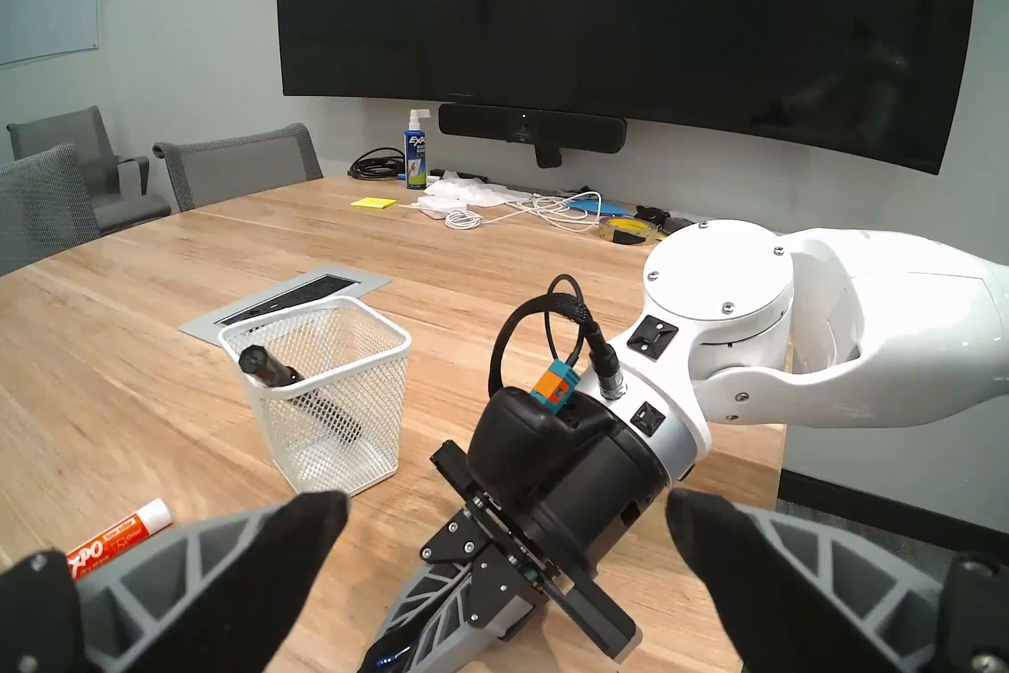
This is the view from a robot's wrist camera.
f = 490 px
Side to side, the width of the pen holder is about 9.1 centimetres.
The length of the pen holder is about 13.3 centimetres.
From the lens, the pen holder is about 28.4 centimetres away.
